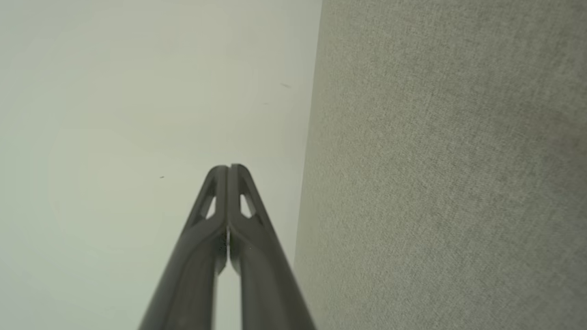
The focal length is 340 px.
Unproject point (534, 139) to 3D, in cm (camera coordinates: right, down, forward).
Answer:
(9.7, -1.1, 15.1)

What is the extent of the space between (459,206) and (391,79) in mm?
101

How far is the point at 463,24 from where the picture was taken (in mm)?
182

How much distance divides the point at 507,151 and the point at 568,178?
0.027 metres

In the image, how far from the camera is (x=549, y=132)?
0.475 ft

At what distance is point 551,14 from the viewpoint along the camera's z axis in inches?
5.52

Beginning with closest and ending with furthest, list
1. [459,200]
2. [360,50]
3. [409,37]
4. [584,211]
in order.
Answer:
[584,211]
[459,200]
[409,37]
[360,50]

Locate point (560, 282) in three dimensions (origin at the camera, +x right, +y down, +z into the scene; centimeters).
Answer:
(10.4, 4.6, 14.4)

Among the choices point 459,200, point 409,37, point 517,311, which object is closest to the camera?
point 517,311

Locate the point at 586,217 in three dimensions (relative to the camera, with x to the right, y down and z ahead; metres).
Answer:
(0.105, 0.019, 0.134)

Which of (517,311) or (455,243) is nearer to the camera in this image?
(517,311)

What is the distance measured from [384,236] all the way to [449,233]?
0.218 feet

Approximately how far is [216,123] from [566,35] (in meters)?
0.446

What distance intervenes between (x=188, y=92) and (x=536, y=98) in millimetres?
439

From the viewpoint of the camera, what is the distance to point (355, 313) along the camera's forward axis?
314mm

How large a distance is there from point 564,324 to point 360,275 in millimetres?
173

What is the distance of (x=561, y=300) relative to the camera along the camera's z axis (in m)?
0.144

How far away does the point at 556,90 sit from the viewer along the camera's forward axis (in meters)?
0.141

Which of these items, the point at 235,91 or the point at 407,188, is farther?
the point at 235,91

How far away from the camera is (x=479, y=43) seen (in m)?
0.173

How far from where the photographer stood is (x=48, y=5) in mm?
404

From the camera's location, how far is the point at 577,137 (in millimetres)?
135
